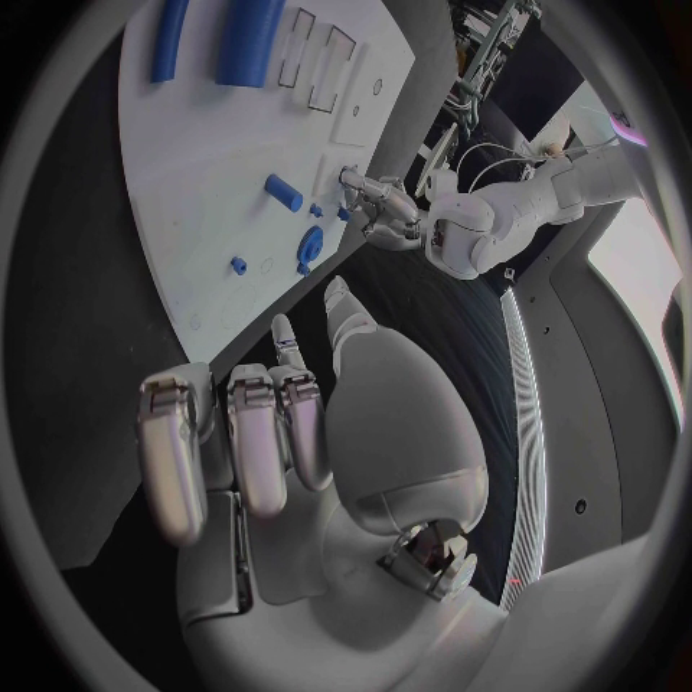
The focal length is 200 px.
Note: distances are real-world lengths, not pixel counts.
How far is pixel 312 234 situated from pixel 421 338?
97.2 centimetres

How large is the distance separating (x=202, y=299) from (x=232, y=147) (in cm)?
12.0

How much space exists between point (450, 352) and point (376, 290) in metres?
0.612

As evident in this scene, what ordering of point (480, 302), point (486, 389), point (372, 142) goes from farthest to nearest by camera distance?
point (480, 302) → point (486, 389) → point (372, 142)

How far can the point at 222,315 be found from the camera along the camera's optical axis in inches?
8.72

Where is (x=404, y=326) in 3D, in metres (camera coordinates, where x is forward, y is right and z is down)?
(1.080, 0.369, -0.087)

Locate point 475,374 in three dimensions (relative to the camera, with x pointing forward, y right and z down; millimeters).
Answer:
(1229, 996, 169)

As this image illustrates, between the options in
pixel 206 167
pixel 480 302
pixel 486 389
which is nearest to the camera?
pixel 206 167

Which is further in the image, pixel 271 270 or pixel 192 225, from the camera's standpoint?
pixel 271 270

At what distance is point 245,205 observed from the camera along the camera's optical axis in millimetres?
150

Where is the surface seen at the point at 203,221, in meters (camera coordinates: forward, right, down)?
(0.120, -0.108, -0.079)

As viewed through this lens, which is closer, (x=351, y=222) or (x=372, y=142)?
(x=372, y=142)

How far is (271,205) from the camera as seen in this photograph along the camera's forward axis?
18.1 centimetres

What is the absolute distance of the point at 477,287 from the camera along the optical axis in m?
2.111

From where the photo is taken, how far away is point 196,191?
9.9cm

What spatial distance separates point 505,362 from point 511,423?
24.11 inches

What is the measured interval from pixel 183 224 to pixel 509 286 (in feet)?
12.359

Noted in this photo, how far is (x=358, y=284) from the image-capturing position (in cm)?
105.7

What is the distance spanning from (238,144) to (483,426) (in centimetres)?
149.9

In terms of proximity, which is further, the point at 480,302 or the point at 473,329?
the point at 480,302

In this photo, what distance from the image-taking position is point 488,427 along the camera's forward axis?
3.474 ft

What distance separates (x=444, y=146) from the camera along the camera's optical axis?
1.090 meters

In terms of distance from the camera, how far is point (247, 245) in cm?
18.7
